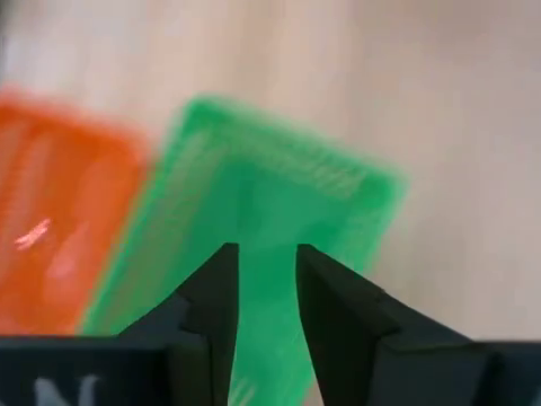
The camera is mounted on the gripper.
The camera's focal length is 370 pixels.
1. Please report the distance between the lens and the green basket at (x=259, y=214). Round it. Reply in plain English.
The green basket at (x=259, y=214) has a depth from the camera of 23 centimeters.
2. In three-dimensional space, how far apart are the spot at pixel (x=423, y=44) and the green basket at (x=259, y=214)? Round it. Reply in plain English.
The distance from the spot at pixel (x=423, y=44) to the green basket at (x=259, y=214) is 14 centimeters.
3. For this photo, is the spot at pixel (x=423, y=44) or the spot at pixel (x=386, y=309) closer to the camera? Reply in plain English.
Measured from the camera, the closer of the spot at pixel (x=423, y=44) and the spot at pixel (x=386, y=309) is the spot at pixel (x=386, y=309).
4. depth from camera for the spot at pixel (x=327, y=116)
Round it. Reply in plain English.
The distance between the lens and the spot at pixel (x=327, y=116) is 23 centimeters.
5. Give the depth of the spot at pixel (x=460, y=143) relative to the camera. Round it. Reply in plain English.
Looking through the camera, the spot at pixel (x=460, y=143) is about 22 centimeters away.
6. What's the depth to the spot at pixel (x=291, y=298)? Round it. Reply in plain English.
The distance between the camera and the spot at pixel (x=291, y=298) comes out to 22 centimeters.
